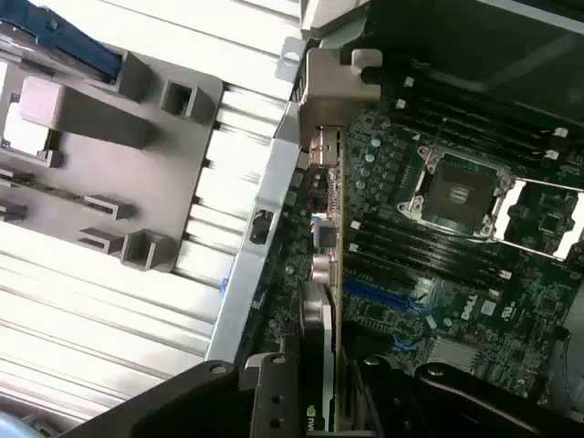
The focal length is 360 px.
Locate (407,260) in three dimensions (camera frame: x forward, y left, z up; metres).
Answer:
(0.349, -0.113, -0.036)

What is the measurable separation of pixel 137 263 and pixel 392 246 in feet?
0.81

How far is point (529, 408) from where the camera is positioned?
0.08 m

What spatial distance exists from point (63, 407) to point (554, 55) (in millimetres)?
566

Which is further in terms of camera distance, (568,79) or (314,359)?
(568,79)

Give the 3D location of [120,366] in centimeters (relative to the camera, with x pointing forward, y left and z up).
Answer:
(40.0, 19.1, -16.1)

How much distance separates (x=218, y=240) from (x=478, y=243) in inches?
10.22

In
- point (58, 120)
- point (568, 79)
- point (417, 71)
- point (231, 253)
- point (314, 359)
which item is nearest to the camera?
point (314, 359)

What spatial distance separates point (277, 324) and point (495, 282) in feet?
0.71

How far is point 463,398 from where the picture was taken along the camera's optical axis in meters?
0.09

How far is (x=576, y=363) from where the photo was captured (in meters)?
0.37

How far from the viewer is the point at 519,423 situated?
77 millimetres

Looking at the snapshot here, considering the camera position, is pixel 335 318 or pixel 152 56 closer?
pixel 335 318

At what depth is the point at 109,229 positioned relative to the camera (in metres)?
0.38

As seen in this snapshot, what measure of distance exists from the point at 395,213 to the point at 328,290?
0.22 metres

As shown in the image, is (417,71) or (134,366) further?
(134,366)

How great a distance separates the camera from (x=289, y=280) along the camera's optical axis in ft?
1.18

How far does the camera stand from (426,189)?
0.34m

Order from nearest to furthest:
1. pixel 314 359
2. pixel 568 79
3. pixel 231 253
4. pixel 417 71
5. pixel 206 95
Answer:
1. pixel 314 359
2. pixel 568 79
3. pixel 417 71
4. pixel 206 95
5. pixel 231 253

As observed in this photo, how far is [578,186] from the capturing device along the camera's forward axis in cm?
33.5

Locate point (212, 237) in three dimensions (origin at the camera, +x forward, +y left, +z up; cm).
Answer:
(37.9, 8.3, -1.5)

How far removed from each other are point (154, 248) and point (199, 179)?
85mm

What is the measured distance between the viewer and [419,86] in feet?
1.07
